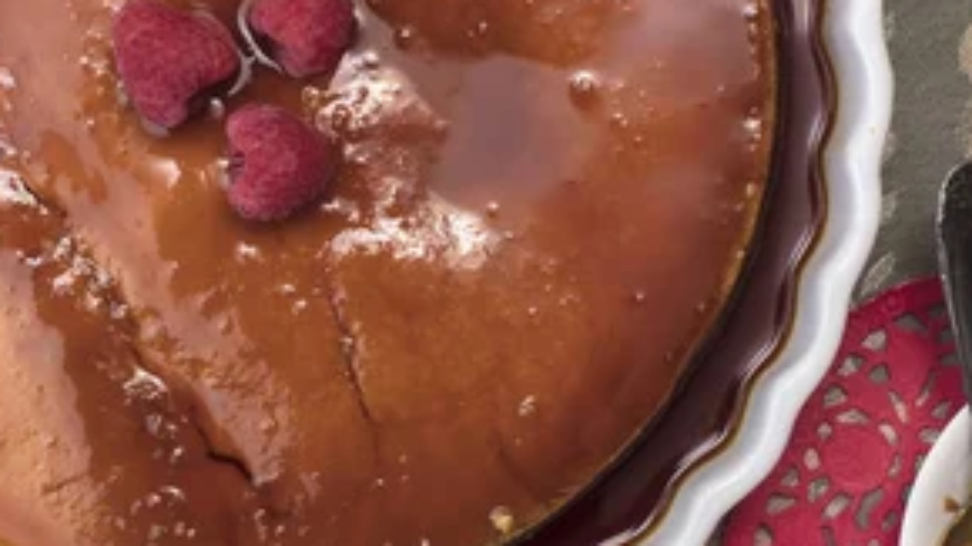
<question>I'm about to grab the raspberry at pixel [172, 61]. How wide is it? Tell me briefly.</question>
<answer>2.5 centimetres or so.</answer>
<question>What's the camera's distance to the raspberry at pixel [172, 61]? Tell me briefly.</question>
<answer>About 64.0 centimetres.</answer>
